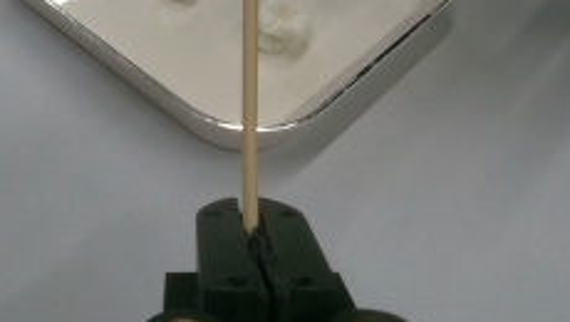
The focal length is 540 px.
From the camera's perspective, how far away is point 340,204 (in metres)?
0.178

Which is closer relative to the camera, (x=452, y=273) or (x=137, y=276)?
(x=137, y=276)

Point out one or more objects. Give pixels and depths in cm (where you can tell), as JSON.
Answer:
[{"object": "lumps", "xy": [283, 26], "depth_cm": 20.4}, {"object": "skewer", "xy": [251, 65]}]

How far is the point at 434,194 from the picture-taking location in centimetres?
19.0

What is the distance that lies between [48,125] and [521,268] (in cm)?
15.8

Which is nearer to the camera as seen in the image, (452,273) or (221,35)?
(452,273)

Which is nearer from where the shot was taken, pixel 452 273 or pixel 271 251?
pixel 271 251

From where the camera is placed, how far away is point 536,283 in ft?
0.580

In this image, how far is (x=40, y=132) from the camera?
6.61 inches

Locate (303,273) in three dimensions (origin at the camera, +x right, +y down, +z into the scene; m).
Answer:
(0.003, 0.017, 0.081)

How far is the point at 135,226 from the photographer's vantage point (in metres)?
0.155

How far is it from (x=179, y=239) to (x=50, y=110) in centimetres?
6.5

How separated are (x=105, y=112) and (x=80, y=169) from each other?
0.083 ft

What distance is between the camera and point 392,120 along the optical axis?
0.208 meters

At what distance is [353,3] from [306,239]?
17.3 cm

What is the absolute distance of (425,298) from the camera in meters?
0.164

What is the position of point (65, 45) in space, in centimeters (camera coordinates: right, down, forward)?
(-8.2, -4.3, 19.5)

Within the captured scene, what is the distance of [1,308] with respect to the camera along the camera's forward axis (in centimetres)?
13.0
